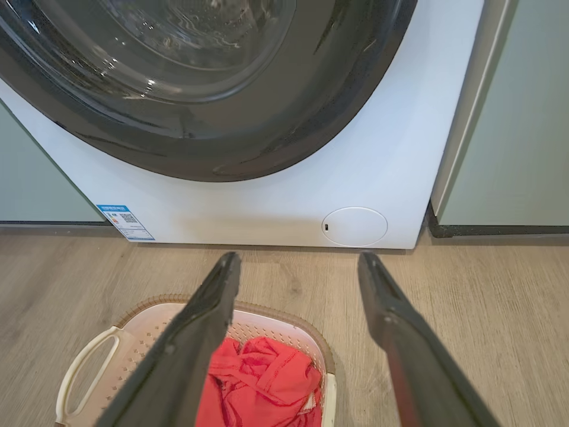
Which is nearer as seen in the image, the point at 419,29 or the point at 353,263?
the point at 419,29

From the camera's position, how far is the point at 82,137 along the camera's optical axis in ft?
1.30

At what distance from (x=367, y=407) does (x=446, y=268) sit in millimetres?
279

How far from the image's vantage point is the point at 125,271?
644mm

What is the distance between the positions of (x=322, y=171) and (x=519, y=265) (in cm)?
42.0

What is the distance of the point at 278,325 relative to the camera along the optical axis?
378mm

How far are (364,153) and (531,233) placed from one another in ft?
1.39

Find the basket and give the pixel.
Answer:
(90,362)

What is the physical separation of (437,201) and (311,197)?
0.20m

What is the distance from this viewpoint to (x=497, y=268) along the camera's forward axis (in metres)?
0.52

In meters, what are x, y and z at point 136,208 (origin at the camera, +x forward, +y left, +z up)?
(0.553, 0.277, 0.009)

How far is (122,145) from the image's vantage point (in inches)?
15.60

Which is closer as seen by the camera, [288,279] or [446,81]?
[446,81]

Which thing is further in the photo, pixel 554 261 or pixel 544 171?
pixel 554 261

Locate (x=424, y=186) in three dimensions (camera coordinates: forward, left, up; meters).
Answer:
(0.417, -0.203, 0.039)

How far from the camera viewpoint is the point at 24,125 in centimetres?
43.4

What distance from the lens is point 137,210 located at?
55.5cm

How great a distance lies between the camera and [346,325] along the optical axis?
1.610 ft
